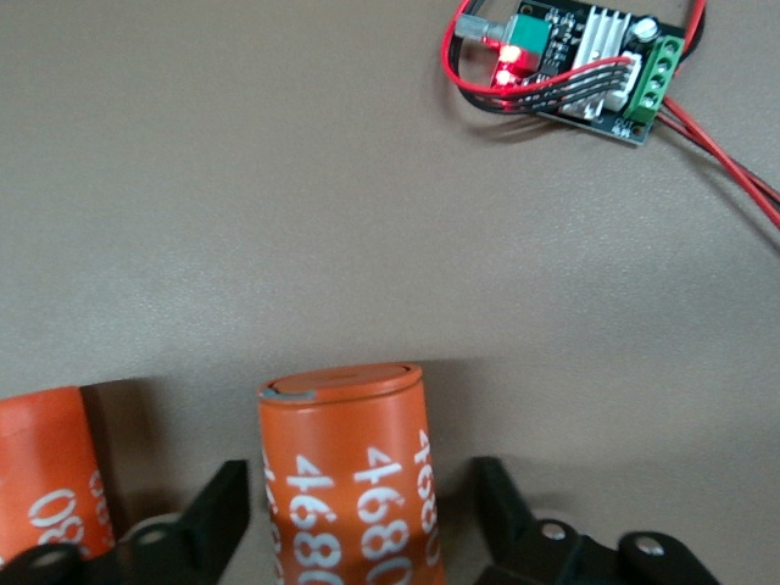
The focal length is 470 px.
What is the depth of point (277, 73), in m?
0.16
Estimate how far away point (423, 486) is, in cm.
12.2
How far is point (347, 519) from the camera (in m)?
0.11
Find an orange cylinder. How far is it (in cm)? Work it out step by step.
Position in the image: (343, 429)
Endpoints: (266, 488), (432, 471)
Span in pixels = √((432 - 266)² + (488 - 471)²) = 167 px
Actual span ≈ 4.3 cm
Depth = focal length × actual span / span in pixels = 470 × 4.3 / 167 = 12.1 cm
